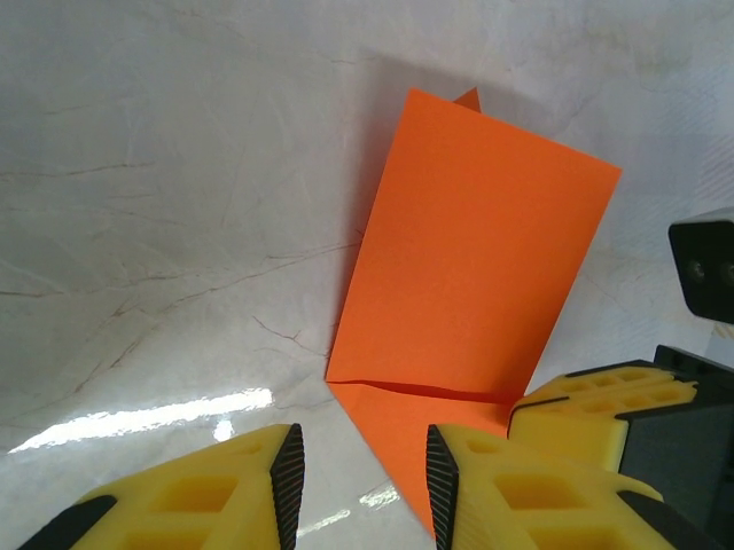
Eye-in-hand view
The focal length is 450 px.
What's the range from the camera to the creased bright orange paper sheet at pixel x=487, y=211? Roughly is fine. 0.15 metres
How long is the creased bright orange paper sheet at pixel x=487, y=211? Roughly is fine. 0.12 metres
